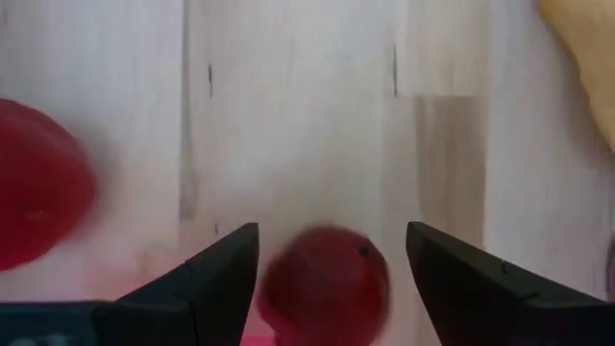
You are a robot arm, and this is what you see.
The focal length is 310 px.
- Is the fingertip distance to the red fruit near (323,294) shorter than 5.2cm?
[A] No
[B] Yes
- B
